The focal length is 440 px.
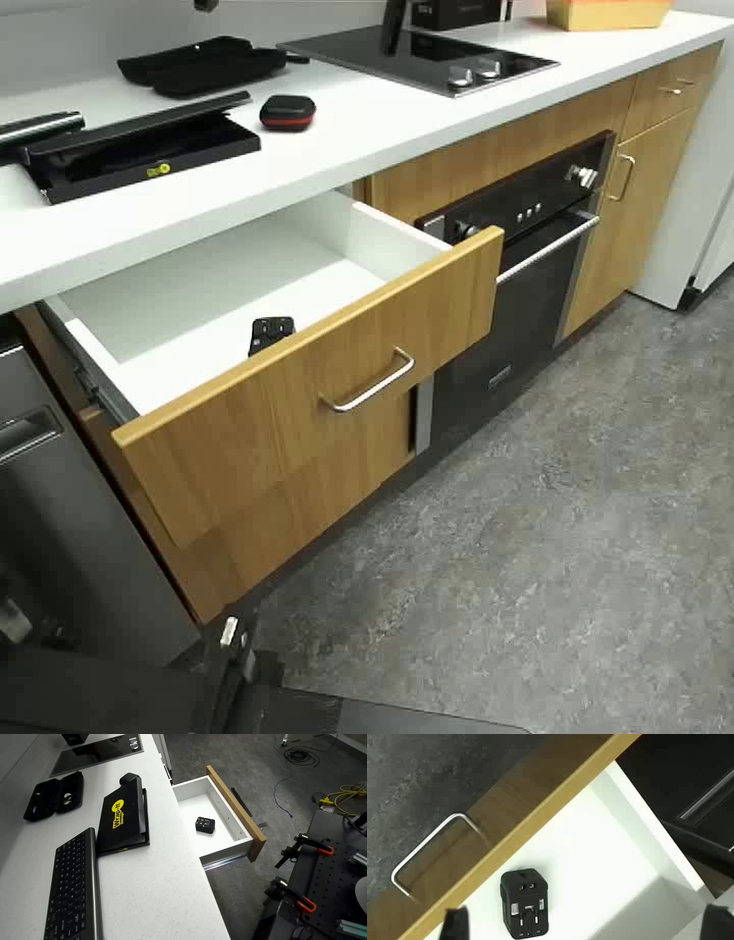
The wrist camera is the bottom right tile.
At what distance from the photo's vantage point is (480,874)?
1.287 feet

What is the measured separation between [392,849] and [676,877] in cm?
85.3

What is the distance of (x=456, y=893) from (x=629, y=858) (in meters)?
0.290

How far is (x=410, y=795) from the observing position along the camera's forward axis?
3.834 ft

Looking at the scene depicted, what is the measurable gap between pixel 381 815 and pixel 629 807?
2.784 ft

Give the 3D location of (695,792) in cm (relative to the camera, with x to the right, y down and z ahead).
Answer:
(26.1, -8.0, 84.8)

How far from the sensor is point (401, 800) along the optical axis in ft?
3.819

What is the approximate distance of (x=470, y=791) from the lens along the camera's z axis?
48.21 inches

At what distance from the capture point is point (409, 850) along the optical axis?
47.34 inches

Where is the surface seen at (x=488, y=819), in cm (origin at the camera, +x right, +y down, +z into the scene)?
(-6.5, -1.8, 45.3)

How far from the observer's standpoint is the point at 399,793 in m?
1.159

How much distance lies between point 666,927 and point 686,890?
0.091 metres

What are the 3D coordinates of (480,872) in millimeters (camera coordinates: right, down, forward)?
(-63, 32, 392)

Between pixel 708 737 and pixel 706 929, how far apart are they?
822 millimetres

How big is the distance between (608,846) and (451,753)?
721 mm

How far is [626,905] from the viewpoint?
2.065 ft

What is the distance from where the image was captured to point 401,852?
3.921 feet

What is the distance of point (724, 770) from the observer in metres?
0.832
